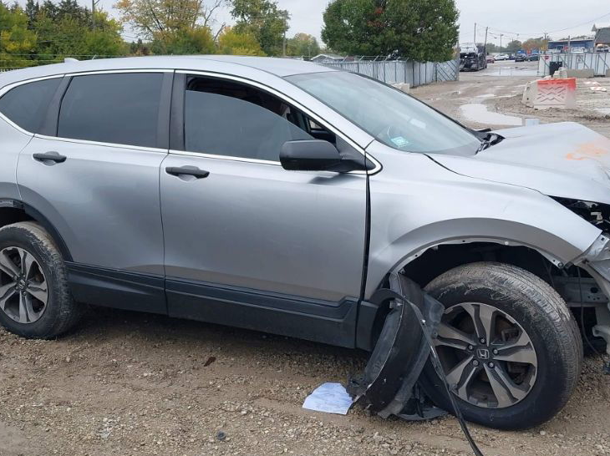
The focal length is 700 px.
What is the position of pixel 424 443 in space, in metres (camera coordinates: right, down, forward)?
(0.58, 1.05, 3.43)

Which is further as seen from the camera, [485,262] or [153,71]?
[153,71]

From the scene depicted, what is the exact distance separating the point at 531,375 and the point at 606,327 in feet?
1.45

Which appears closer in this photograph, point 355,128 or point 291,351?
point 355,128

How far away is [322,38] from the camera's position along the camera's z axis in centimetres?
5095

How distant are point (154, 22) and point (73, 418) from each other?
174 ft

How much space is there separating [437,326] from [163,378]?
5.63ft

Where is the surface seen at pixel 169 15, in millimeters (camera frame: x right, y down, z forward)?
(-10252, -16050, 52077)

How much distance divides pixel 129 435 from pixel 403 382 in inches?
56.0

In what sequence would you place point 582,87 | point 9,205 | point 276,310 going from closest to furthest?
point 276,310 → point 9,205 → point 582,87

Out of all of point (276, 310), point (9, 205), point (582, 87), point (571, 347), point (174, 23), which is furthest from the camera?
point (174, 23)

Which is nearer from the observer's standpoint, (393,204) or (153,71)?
(393,204)

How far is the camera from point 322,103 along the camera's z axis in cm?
383

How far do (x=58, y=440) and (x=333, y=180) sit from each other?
1953mm

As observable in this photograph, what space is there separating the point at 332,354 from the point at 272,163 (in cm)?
134

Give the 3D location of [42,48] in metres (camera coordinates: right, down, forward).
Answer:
(-15.02, -10.24, 39.14)

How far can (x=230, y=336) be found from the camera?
469 centimetres

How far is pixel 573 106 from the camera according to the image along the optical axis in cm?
2131

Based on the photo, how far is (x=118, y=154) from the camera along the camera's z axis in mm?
4196

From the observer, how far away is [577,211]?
3.56m

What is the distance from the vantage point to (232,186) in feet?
12.5

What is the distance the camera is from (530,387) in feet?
11.0

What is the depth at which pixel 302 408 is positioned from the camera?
377cm
